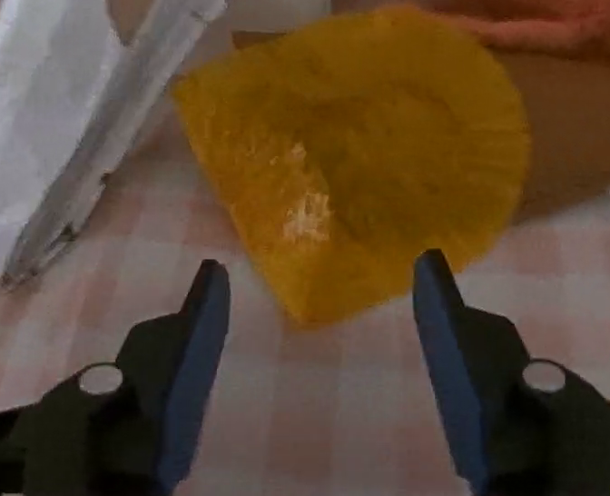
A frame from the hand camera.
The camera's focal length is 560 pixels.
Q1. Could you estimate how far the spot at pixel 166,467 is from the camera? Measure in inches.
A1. Depth: 2.8 in.

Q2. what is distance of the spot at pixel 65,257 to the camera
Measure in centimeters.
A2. It's roughly 15.6 cm from the lens.

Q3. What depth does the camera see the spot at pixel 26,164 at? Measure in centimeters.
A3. Close to 14.9 cm.

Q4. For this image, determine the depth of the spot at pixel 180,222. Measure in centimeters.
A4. Depth: 15.8 cm.

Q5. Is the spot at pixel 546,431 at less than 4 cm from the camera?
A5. no

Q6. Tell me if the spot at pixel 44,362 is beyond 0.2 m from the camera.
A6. no

